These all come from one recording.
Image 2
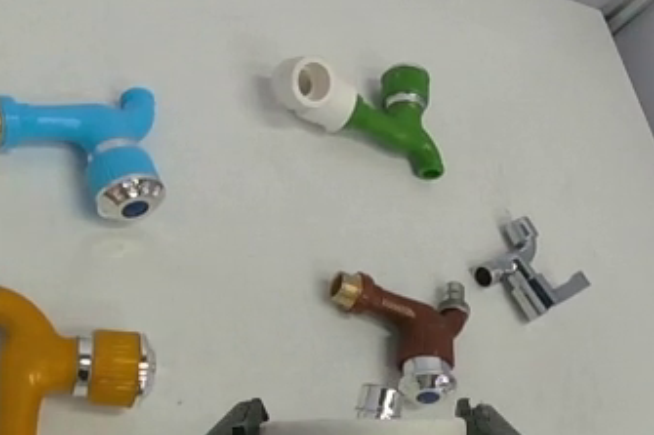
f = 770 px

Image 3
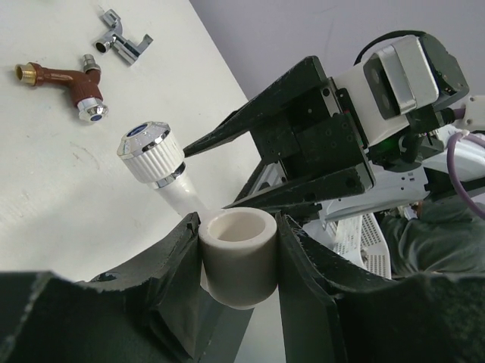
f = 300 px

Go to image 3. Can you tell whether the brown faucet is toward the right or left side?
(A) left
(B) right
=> A
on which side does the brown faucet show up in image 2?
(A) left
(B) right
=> B
